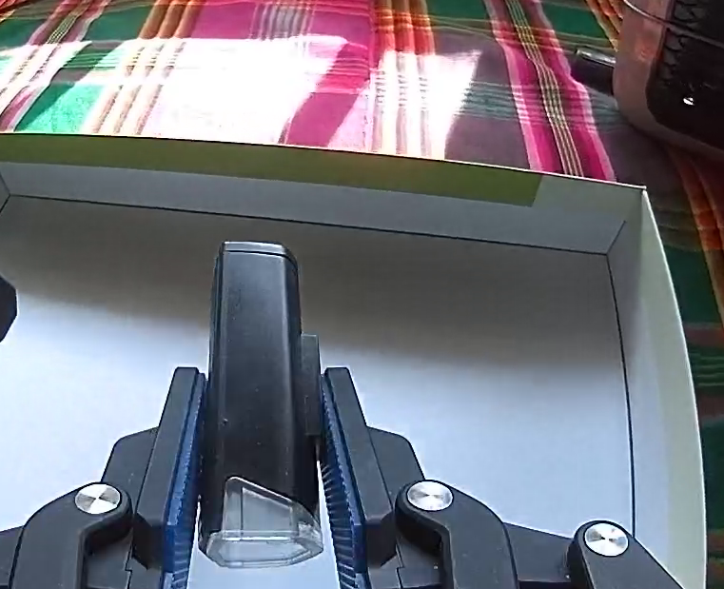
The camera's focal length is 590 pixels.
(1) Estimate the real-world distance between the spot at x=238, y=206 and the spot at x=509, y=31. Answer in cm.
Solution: About 19.7 cm
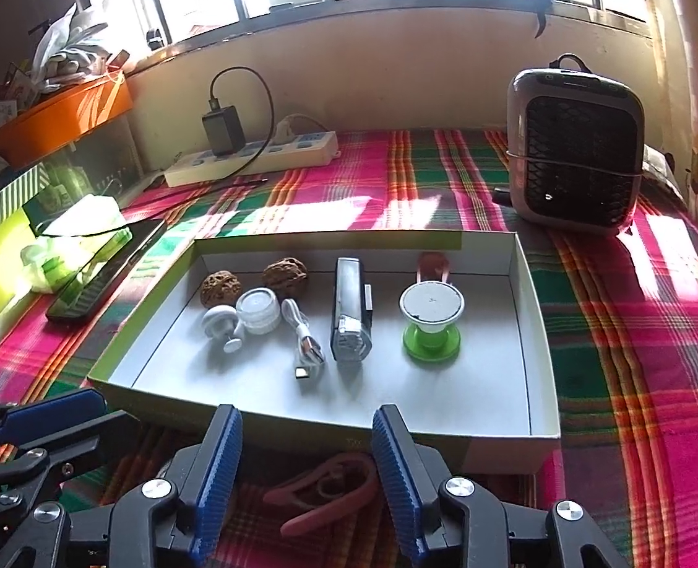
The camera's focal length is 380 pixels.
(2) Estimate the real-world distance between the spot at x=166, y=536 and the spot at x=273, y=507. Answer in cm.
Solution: About 10.6 cm
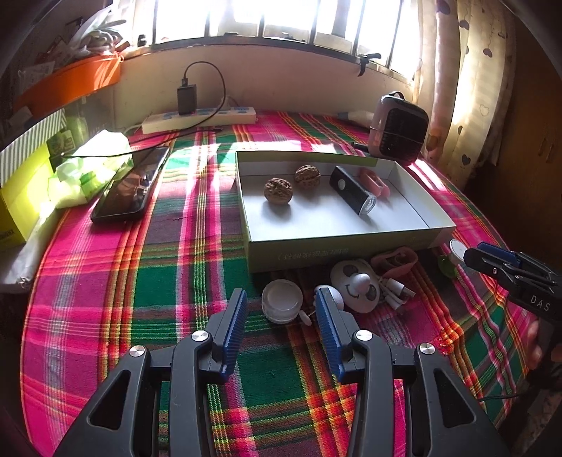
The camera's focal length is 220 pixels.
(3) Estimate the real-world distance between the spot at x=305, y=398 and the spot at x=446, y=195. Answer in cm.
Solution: About 43.3 cm
